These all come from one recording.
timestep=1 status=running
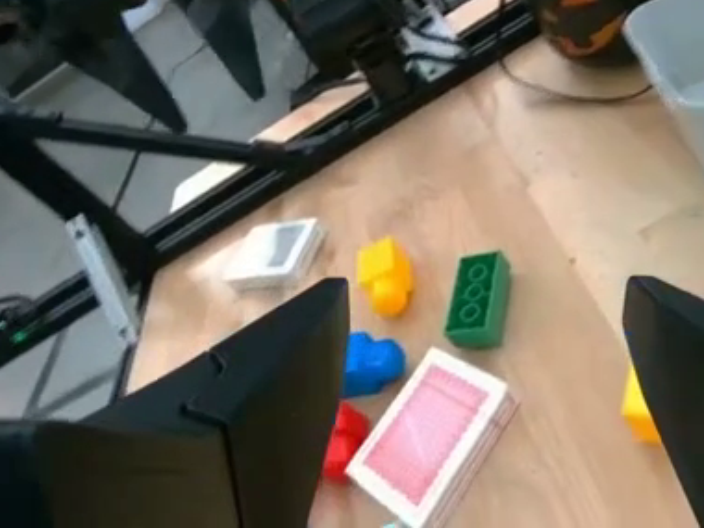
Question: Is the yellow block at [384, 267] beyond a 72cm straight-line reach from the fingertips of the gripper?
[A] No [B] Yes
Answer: A

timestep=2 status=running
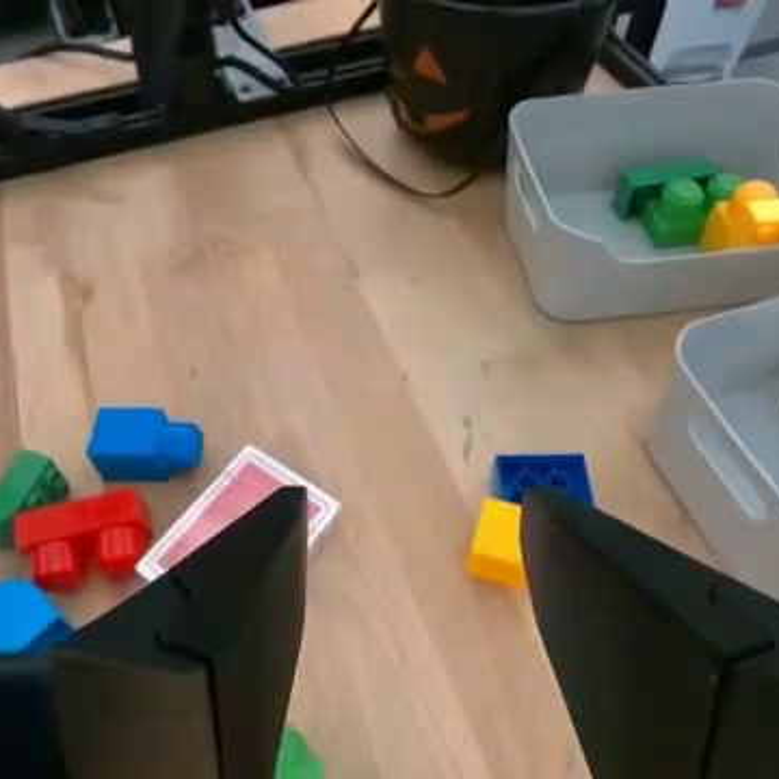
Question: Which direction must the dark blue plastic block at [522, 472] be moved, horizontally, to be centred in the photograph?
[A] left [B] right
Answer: A

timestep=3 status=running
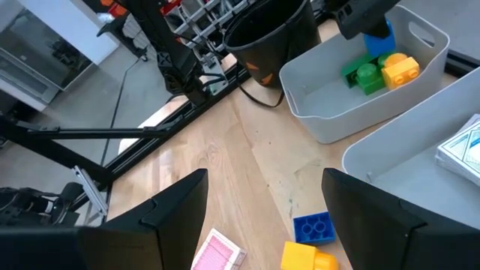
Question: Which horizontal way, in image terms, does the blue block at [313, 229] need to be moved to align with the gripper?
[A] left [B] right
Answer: A

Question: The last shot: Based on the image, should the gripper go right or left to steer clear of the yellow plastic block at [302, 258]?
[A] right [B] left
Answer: B

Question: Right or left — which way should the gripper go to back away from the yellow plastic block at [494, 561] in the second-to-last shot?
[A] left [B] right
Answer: A

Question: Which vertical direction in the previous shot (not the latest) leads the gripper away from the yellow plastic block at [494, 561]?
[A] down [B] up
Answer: B

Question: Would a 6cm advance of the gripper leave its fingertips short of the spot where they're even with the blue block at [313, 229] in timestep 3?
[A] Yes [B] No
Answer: A

